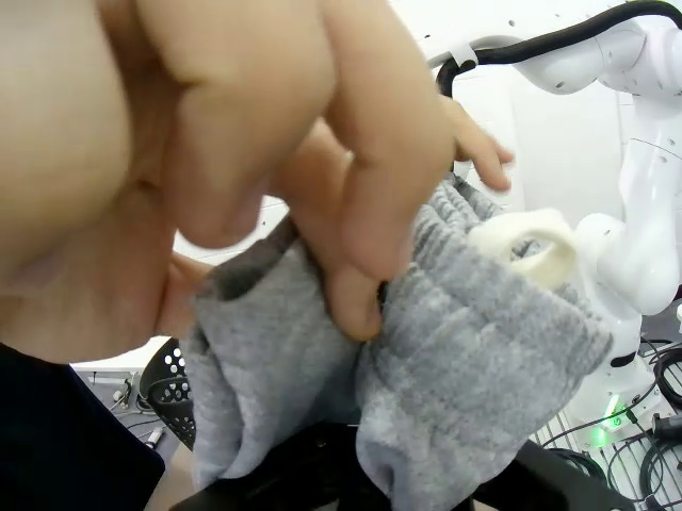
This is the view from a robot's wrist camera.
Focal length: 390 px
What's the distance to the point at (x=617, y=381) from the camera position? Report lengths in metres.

0.564m

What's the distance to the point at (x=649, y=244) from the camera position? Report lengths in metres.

0.421m

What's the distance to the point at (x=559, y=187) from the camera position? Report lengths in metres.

1.518m

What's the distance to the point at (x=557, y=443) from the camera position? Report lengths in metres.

0.599m

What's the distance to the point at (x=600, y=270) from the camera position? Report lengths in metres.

0.534m

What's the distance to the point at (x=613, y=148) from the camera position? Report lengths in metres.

1.396m

